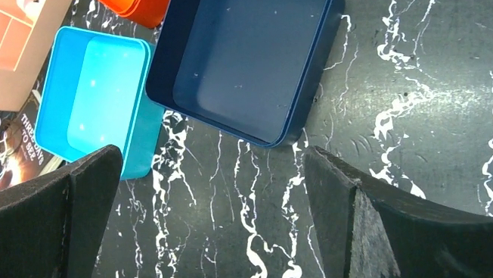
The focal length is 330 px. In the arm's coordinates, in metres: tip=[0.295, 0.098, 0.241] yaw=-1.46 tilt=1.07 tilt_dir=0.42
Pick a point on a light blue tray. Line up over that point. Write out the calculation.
Light blue tray: pixel (98, 111)
Spot straight below the gripper: (322, 151)
Gap right in the picture ≈ -0.336 m
Gap up in the picture ≈ 0.064 m
Picture right, in the arm's axes = (cos(yaw), sin(yaw)) = (cos(-1.46), sin(-1.46)) = (0.111, -0.994)
Picture up, in the arm's axes = (-sin(yaw), cos(yaw)) = (0.994, 0.111)
Move = gap right × picture right + gap up × picture up = -0.336 × (0.111, -0.994) + 0.064 × (0.994, 0.111) = (0.026, 0.341) m
Target = tip + move = (0.295, 0.098) + (0.026, 0.341) = (0.321, 0.439) m
Length of the move = √(0.026² + 0.341²) = 0.342 m
Already lined up (within 0.02 m)? 0.342 ≥ 0.02, so no
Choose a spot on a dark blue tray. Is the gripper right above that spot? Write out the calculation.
Dark blue tray: pixel (252, 19)
Spot straight below the gripper: (322, 151)
Gap right in the picture ≈ -0.075 m
Gap up in the picture ≈ 0.158 m
Picture right, in the arm's axes = (cos(yaw), sin(yaw)) = (cos(-1.46), sin(-1.46)) = (0.111, -0.994)
Picture up, in the arm's axes = (-sin(yaw), cos(yaw)) = (0.994, 0.111)
Move = gap right × picture right + gap up × picture up = -0.075 × (0.111, -0.994) + 0.158 × (0.994, 0.111) = (0.149, 0.092) m
Target = tip + move = (0.295, 0.098) + (0.149, 0.092) = (0.444, 0.190) m
Length of the move = √(0.149² + 0.092²) = 0.175 m
Lined up (within 0.02 m)? 0.175 ≥ 0.02, so no
